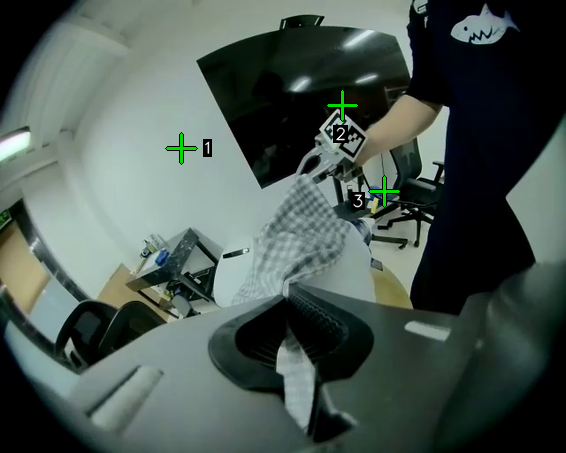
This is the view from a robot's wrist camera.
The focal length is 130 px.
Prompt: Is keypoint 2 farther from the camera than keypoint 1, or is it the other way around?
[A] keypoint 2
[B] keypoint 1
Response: [B] keypoint 1

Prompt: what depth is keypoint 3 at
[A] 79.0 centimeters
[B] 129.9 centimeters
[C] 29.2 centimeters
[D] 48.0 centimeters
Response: [A] 79.0 centimeters

